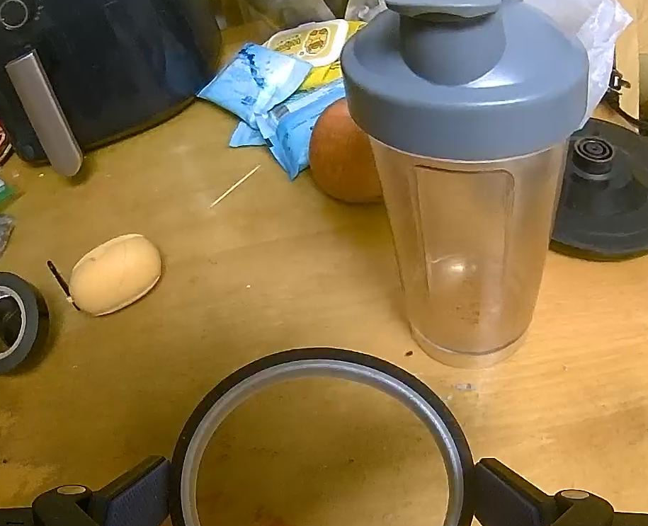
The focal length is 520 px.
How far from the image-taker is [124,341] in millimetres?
349

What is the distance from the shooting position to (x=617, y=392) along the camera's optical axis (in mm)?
252

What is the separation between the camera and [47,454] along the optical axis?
0.30 metres

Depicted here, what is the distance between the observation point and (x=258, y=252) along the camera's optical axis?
1.240 ft

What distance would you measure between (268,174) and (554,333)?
26.0 centimetres

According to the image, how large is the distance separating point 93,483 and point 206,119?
0.37 metres

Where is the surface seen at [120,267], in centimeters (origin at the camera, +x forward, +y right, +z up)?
(34.6, -13.9, -0.1)

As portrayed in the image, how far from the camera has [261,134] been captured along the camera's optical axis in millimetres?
439

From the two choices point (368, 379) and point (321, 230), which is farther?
point (321, 230)

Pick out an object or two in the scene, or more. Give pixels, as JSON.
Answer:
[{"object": "large thin black ring", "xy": [252, 384]}, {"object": "clear shaker bottle", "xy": [464, 164]}]

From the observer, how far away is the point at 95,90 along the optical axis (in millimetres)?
486

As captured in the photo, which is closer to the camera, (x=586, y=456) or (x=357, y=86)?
(x=357, y=86)

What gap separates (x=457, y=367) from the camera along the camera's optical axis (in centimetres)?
28.4

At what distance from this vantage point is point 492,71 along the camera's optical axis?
0.15 meters

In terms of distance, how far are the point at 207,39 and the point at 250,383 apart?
51.2cm

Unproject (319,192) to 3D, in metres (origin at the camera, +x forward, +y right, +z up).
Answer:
(0.407, -0.004, 0.054)

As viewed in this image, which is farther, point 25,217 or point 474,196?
point 25,217

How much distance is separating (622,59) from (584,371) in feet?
0.99
